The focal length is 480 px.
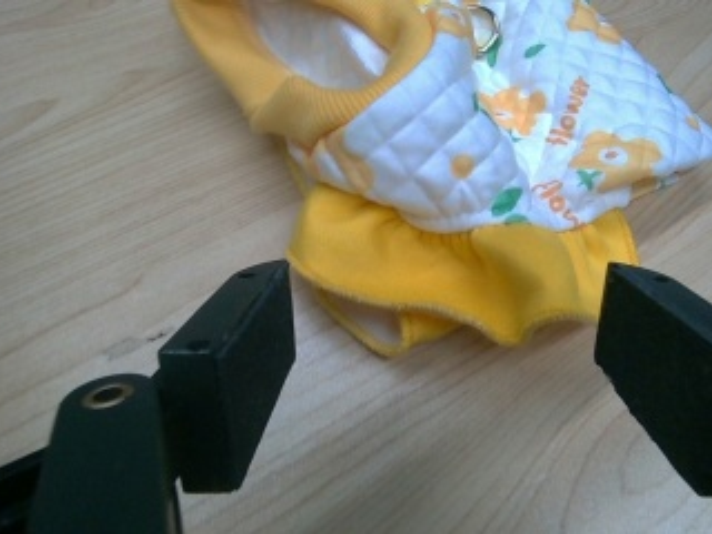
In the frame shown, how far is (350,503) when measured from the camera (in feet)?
0.397

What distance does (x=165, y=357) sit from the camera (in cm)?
6.7

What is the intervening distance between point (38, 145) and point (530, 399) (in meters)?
0.189

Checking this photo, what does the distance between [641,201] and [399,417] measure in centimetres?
12.1

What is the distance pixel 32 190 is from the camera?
0.569ft

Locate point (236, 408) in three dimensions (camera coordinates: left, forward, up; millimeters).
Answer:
(17, 70, -20)

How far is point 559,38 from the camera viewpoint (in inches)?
6.97

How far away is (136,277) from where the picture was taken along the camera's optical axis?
155 millimetres

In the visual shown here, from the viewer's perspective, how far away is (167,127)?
0.618ft

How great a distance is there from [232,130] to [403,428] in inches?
4.99

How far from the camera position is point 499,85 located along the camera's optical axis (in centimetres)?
18.6

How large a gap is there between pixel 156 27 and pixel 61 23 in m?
0.040

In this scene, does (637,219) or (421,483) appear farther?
(637,219)

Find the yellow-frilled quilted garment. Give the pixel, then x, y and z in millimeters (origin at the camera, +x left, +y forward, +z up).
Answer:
(486,167), at (-37, 133, 28)

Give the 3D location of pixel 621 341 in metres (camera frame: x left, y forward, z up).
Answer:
(-0.047, 0.081, -0.013)

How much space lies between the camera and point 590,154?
0.148 meters
